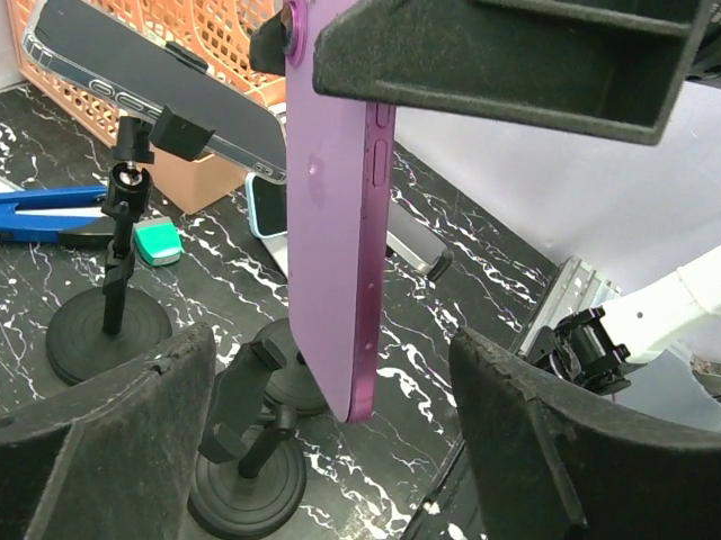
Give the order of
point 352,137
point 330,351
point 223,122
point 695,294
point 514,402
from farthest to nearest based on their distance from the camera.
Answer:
point 695,294 → point 223,122 → point 330,351 → point 352,137 → point 514,402

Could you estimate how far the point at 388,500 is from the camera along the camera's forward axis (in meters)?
0.477

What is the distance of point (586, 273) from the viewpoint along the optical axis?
0.814 meters

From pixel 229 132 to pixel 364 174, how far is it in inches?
7.20

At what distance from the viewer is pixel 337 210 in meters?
0.135

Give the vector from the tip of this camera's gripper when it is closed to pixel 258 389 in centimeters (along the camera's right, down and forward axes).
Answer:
(-5.5, 5.6, 15.4)

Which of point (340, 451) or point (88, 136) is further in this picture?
point (88, 136)

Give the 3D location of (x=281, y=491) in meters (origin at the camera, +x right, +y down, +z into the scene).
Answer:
(-0.072, 0.200, 0.434)

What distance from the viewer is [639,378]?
2.359 ft

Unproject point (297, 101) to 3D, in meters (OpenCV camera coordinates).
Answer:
(-0.020, -0.054, 0.157)

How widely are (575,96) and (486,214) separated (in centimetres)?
72.1

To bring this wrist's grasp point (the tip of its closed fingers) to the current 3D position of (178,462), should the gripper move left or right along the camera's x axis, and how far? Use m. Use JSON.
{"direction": "left", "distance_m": 0.034}

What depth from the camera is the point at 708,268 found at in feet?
1.482

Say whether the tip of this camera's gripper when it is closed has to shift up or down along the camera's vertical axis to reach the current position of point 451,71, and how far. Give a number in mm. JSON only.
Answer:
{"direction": "up", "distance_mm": 62}

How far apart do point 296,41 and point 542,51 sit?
0.075m

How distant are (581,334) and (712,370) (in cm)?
40.1

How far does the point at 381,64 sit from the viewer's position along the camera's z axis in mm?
101

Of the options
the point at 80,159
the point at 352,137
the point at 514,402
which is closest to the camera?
the point at 514,402

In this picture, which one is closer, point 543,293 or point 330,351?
point 330,351

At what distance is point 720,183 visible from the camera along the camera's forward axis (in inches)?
25.75

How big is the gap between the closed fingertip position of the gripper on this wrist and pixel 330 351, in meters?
0.009

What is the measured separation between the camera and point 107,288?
0.343 m

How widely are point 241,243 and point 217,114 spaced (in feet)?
1.072

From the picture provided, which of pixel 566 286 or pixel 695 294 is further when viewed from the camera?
pixel 566 286

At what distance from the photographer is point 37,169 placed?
54.8cm

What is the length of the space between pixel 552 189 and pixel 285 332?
1.636 feet

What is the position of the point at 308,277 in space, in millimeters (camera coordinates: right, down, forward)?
(-18, 3, 169)
